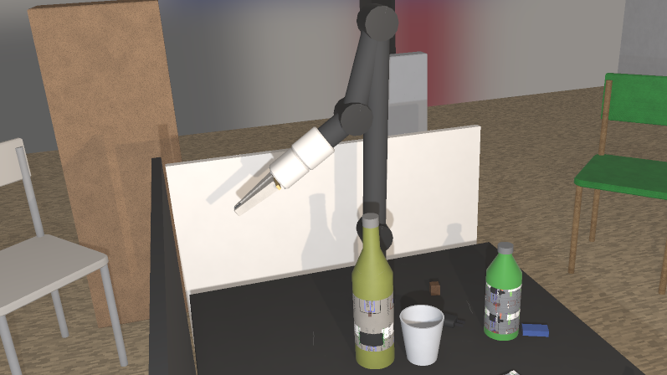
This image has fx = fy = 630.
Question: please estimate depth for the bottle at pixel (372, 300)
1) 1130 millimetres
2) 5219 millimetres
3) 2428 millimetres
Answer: 1) 1130 millimetres

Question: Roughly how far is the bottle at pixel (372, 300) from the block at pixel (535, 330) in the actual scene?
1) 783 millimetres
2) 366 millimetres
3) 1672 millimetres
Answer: 2) 366 millimetres

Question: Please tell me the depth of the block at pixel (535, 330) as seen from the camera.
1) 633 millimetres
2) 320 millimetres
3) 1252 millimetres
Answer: 3) 1252 millimetres

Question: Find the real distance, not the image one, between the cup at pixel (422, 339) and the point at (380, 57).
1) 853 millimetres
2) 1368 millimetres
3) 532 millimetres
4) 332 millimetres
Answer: 3) 532 millimetres

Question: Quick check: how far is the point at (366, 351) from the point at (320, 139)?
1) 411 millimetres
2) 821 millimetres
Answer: 1) 411 millimetres

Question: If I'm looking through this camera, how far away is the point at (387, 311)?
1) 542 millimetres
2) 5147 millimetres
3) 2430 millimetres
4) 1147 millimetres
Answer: 4) 1147 millimetres

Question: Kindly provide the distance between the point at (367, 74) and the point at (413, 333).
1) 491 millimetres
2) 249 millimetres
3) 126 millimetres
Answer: 1) 491 millimetres

